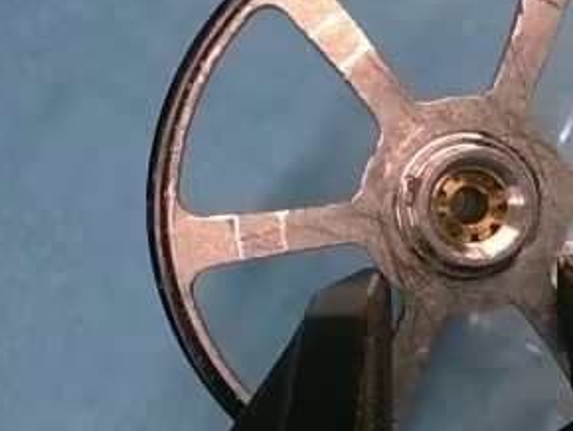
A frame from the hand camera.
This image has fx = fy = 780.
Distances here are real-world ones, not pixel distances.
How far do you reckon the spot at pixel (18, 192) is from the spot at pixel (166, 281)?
10.3 centimeters
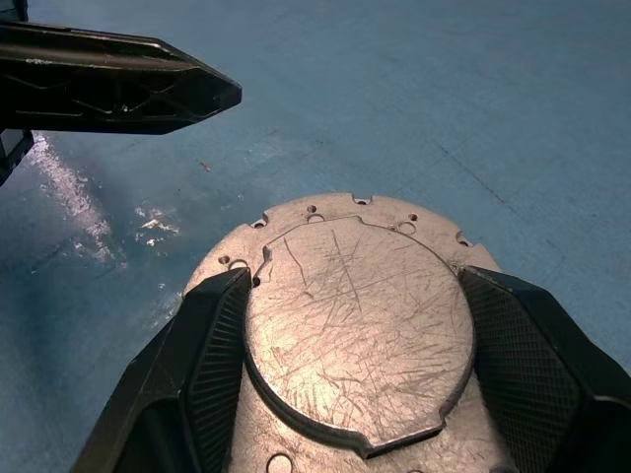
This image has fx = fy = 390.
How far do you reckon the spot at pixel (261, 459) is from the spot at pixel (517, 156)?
18.3 centimeters
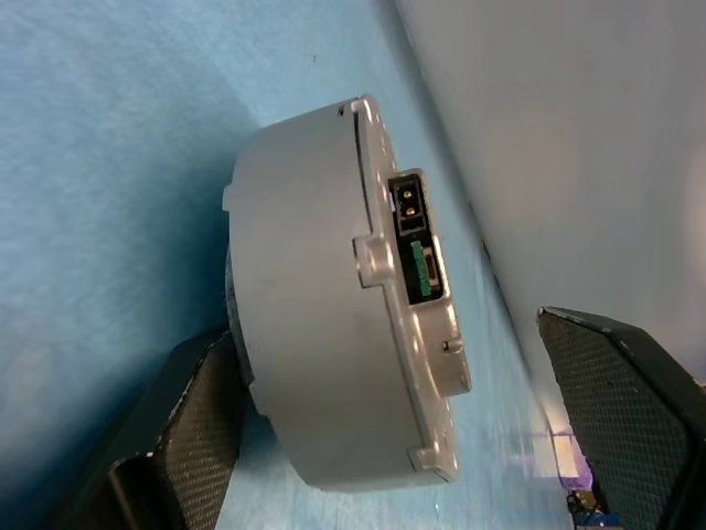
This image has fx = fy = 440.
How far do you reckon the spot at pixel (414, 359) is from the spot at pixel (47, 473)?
6.1 centimeters
